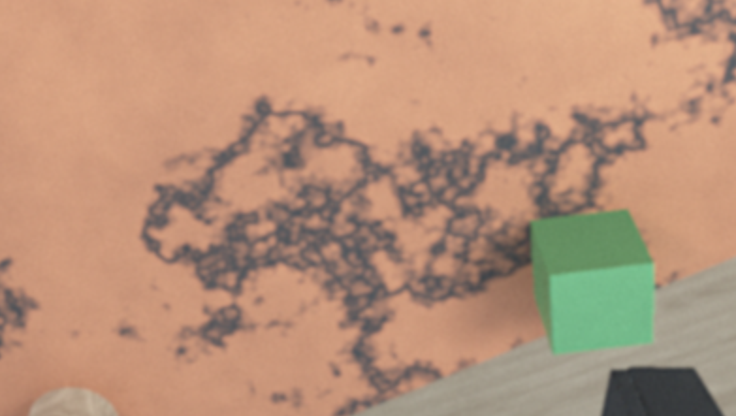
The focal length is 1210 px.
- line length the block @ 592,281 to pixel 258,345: 131 mm
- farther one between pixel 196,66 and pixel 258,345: Pixel 258,345
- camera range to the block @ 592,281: 422 mm
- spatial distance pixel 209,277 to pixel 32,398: 94 mm
